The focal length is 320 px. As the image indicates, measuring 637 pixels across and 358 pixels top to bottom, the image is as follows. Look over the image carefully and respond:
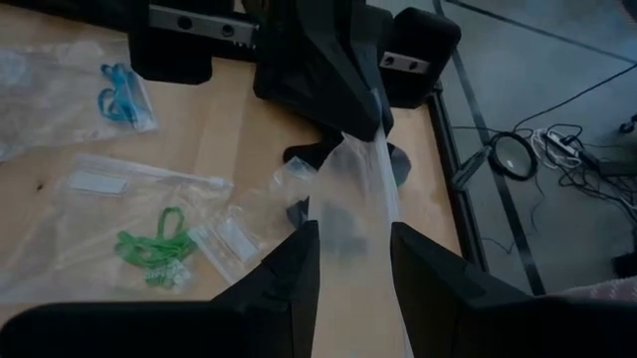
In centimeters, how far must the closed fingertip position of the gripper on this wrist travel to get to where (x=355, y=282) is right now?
26.7

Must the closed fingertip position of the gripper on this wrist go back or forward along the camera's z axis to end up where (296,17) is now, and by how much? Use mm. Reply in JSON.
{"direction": "forward", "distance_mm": 42}

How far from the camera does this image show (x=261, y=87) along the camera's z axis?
6.87 inches

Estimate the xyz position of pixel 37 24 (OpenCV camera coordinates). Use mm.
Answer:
(-350, -192, 395)

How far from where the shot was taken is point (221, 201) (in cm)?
35.4

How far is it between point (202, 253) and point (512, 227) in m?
1.518

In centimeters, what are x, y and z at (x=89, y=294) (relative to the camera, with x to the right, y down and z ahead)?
(-20.1, 9.9, 27.7)

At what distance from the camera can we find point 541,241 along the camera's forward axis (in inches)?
58.36

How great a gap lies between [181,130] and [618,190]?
2.354 meters

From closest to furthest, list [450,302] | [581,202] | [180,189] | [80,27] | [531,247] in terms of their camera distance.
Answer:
[450,302] → [180,189] → [80,27] → [531,247] → [581,202]

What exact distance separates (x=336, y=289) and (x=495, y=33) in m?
2.641

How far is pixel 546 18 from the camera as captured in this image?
2749 millimetres

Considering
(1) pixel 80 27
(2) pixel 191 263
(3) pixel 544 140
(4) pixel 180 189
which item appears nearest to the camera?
(2) pixel 191 263

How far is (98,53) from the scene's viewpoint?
399 millimetres

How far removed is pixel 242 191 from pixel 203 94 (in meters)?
0.148

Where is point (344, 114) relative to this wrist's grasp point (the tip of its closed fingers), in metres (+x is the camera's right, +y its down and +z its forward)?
(0.000, -0.048, 0.040)

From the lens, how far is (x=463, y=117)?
1739 millimetres

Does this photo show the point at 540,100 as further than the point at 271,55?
Yes

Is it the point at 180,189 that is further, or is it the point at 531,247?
the point at 531,247

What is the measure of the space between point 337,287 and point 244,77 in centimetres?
30.9

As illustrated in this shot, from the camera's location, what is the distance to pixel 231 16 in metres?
0.163

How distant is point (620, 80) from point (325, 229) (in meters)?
3.352

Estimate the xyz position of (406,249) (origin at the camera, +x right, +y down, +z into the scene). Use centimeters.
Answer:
(2.2, 1.8, 8.6)

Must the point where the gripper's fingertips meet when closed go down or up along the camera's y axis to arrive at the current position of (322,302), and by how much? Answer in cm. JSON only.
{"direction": "down", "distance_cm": 10.9}

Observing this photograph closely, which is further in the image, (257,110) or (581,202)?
(581,202)

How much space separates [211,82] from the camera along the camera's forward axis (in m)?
0.433

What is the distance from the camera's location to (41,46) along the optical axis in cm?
38.1
